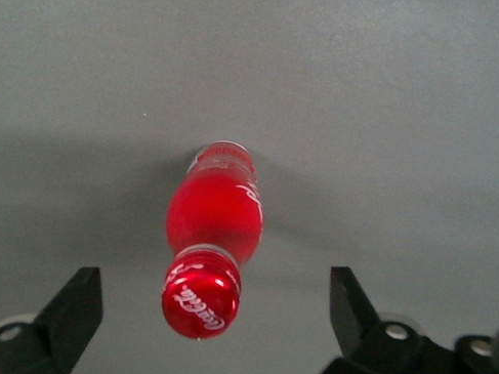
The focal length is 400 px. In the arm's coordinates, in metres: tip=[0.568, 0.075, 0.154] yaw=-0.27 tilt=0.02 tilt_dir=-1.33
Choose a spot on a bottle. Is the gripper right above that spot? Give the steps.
Bottle: at (214, 219)
Where the gripper would land: (211, 274)
Offset right in the picture ~ 0.000 m
Offset up in the picture ~ 0.014 m
Picture right, in the arm's axes = (cos(yaw), sin(yaw)) = (cos(-0.27), sin(-0.27)) = (0.964, -0.267)
Picture up, in the arm's axes = (-sin(yaw), cos(yaw)) = (0.267, 0.964)
Move = offset right * picture right + offset up * picture up = 0.000 * (0.964, -0.267) + 0.014 * (0.267, 0.964) = (0.004, 0.013) m
Goal = tip + move = (0.568, 0.075) + (0.004, 0.013) = (0.572, 0.088) m
Distance to move = sqrt(0.004**2 + 0.013**2) = 0.014 m
Lined up (within 0.02 m)? 0.014 < 0.02, so yes
